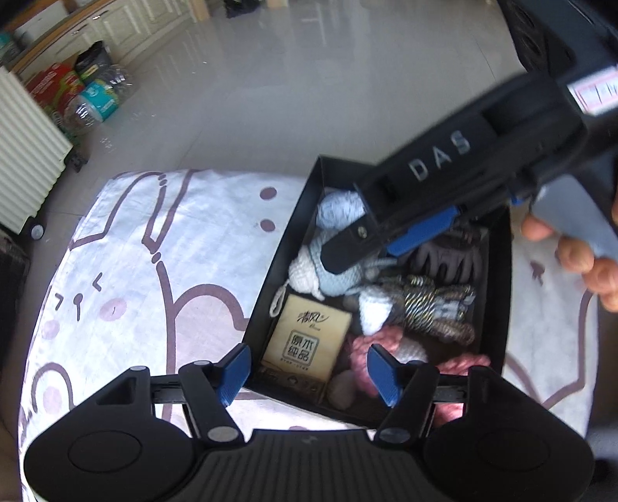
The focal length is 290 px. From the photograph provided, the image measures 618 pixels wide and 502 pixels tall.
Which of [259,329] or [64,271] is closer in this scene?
[259,329]

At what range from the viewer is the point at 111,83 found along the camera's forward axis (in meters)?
0.775

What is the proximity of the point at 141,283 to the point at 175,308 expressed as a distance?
0.203 feet

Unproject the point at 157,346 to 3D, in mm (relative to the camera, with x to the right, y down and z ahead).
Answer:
(-152, 92, 251)

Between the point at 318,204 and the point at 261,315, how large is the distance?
120 mm

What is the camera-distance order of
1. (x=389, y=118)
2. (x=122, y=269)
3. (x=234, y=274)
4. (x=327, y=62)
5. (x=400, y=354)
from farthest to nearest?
(x=327, y=62), (x=389, y=118), (x=122, y=269), (x=234, y=274), (x=400, y=354)

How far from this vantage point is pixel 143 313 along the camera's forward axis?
0.884ft

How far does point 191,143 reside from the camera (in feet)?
2.144

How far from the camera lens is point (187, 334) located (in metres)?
0.253

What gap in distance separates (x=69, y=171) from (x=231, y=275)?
0.947 m

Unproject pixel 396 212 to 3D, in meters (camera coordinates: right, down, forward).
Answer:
(0.029, -0.013, 0.093)

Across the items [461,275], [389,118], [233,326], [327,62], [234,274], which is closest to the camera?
[461,275]

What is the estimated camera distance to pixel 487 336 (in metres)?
0.187

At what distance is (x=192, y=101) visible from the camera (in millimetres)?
759

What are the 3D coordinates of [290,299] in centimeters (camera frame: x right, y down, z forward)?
(-1.5, 3.8, 22.6)

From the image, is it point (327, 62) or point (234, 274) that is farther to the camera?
point (327, 62)

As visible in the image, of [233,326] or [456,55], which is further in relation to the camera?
[456,55]

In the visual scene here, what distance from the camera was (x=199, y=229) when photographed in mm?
307

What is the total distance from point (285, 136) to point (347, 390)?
0.553 m

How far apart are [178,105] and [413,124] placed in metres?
0.683

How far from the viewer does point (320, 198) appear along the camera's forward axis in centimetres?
27.2

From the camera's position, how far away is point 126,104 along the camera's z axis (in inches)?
34.20

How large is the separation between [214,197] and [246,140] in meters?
0.353
